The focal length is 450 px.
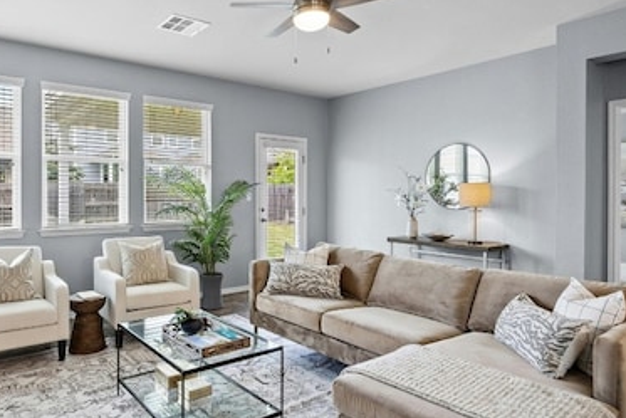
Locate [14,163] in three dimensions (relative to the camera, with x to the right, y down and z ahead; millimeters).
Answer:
(-2921, -441, 4039)

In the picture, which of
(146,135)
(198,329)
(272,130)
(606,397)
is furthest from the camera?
(272,130)

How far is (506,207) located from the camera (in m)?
5.45

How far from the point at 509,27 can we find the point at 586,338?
2.99 metres

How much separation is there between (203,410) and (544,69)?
15.3 feet

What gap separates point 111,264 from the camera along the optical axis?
165 inches

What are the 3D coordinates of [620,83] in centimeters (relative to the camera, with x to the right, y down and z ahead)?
(270, -114, 450)

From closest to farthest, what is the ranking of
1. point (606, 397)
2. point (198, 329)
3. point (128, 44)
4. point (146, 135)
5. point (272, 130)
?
1. point (606, 397)
2. point (198, 329)
3. point (128, 44)
4. point (146, 135)
5. point (272, 130)

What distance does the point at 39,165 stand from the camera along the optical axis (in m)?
4.18

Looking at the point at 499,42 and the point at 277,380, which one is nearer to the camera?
the point at 277,380

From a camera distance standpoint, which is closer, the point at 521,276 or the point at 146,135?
the point at 521,276

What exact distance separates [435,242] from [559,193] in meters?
1.37

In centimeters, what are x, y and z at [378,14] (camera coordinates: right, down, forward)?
(51, -161, 381)

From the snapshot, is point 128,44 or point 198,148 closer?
point 128,44

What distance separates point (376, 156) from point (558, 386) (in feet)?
14.8

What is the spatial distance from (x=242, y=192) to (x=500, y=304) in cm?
325

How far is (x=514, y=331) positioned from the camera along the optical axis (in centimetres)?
270

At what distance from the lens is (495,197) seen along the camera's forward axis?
5.52m

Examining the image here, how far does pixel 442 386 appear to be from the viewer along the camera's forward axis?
6.66ft

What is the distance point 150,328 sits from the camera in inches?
115

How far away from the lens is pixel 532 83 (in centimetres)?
514

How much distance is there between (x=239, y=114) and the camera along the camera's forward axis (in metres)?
5.91

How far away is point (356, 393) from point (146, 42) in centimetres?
370
